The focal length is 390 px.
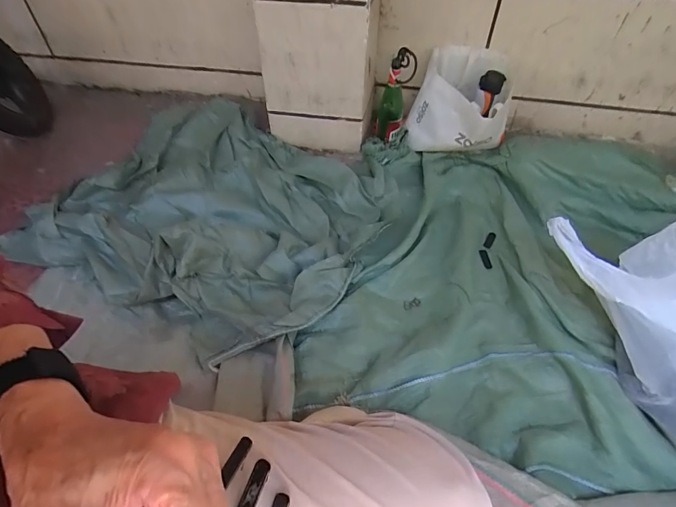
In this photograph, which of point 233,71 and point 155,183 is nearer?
point 155,183

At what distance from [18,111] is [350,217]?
1013 mm

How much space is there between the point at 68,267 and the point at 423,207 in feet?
2.784

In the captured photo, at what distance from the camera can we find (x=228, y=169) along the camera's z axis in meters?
1.050

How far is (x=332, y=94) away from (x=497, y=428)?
2.738 feet

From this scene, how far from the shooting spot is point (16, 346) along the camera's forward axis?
0.248 metres

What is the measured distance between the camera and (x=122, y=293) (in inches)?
32.40

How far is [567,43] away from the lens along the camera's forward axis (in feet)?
3.765

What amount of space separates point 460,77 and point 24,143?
1.322 meters

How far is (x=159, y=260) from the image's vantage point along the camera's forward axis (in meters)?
0.784

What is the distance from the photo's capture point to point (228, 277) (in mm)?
813

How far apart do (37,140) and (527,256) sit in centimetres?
140.0

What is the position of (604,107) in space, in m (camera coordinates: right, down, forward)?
(0.826, -0.452, 1.209)

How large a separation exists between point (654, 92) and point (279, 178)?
1.139 m

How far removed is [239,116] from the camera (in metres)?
1.114

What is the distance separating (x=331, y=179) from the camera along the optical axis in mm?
1019

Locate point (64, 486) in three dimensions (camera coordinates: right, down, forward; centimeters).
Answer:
(-12.0, 10.2, 17.1)

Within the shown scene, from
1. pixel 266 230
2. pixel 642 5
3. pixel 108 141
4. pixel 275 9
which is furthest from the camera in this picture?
pixel 108 141

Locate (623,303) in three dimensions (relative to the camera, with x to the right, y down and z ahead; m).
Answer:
(0.527, 0.092, 0.721)

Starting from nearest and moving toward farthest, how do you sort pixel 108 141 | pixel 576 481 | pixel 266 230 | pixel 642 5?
1. pixel 576 481
2. pixel 266 230
3. pixel 642 5
4. pixel 108 141

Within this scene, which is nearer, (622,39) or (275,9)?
(275,9)

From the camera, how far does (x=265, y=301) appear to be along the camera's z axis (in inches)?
31.97
